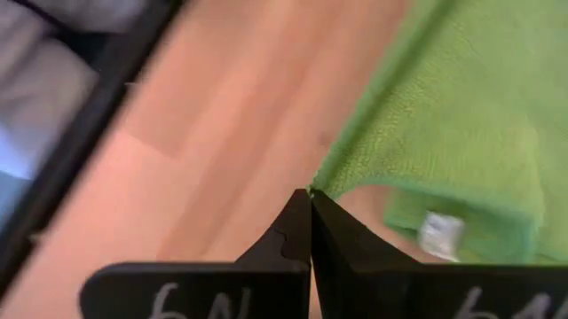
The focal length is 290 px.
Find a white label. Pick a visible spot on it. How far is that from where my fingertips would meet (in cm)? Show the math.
Where the fingertips would meet: at (311, 208), depth ≈ 10.9 cm
White label: at (437, 234), depth ≈ 15.2 cm
Forward = object depth − fingertip depth = 15.2 − 10.9 = 4.3 cm
Right of the fingertips ≈ 7.1 cm
Down from the fingertips ≈ 2.1 cm
Straight-line distance = √(forward² + right² + down²) = √(4.3² + 7.1² + 2.1²) = 8.6 cm
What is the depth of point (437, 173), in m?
0.151
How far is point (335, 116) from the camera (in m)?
0.169
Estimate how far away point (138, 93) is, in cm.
18.7
